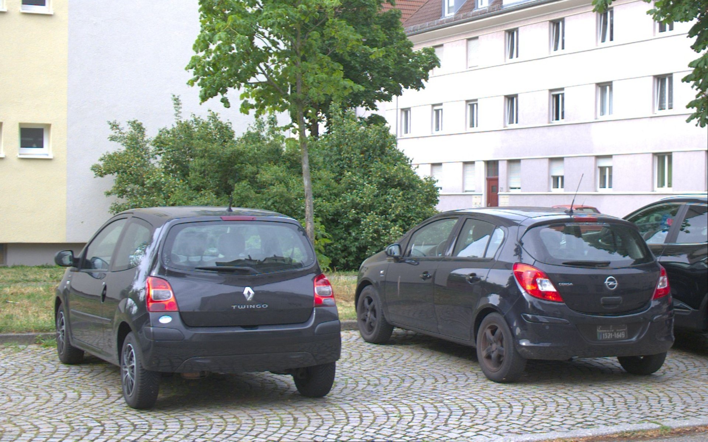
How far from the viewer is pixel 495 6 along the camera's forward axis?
203 feet

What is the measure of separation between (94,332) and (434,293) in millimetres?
3488

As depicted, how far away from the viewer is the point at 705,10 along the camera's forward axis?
17928mm

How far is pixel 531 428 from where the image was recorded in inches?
358

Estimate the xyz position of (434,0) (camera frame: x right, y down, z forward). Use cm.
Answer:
(520, -1337, 7880)

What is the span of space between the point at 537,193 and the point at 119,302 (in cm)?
4923

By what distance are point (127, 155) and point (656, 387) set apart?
14607 millimetres

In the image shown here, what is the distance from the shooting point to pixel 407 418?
30.7 feet

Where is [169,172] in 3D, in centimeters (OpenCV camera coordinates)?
(-331, -79, 2298)

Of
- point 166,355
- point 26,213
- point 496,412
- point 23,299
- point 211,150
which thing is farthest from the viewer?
point 26,213

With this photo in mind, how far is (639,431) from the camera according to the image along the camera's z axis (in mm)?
9172

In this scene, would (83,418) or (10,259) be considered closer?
(83,418)

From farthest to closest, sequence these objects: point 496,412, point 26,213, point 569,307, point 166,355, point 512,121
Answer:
point 512,121, point 26,213, point 569,307, point 496,412, point 166,355

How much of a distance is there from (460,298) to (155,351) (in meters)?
3.41

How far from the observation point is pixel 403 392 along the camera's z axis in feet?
34.0

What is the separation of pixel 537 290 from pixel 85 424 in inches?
152

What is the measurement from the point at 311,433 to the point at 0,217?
54.5ft

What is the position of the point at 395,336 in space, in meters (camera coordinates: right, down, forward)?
(0.45, 1.22, 12.87)

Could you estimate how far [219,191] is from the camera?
872 inches

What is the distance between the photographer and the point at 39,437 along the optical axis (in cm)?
855

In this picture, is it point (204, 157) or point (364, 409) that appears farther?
point (204, 157)

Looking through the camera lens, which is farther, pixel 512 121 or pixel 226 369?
pixel 512 121

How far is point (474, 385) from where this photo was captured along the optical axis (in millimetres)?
10842
